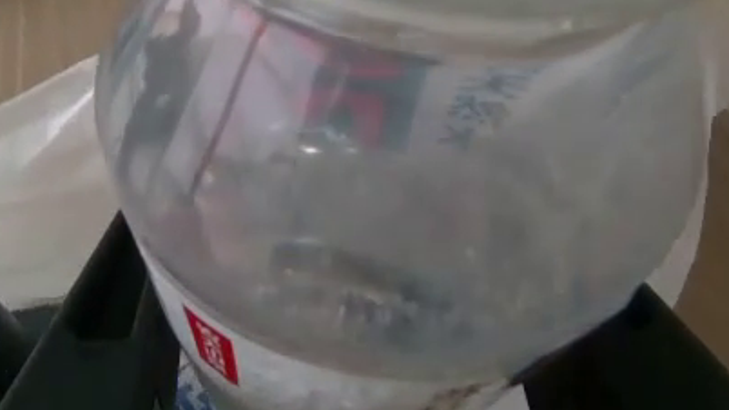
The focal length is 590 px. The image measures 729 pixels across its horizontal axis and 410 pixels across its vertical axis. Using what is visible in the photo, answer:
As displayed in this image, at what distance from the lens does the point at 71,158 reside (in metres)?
0.233

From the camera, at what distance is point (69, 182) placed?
0.237m

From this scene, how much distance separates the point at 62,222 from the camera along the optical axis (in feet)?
0.798

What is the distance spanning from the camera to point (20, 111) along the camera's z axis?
9.07 inches

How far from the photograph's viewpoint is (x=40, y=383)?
0.072 metres

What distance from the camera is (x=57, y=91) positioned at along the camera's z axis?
0.762ft
